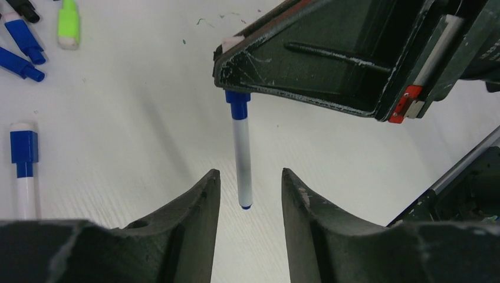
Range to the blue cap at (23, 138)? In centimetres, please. approx. 18.6 cm
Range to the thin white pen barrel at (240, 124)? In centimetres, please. approx. 13.8 cm
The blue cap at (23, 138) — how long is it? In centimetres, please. approx. 3.4 cm
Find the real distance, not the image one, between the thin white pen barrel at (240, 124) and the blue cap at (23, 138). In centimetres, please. approx. 17.0 cm
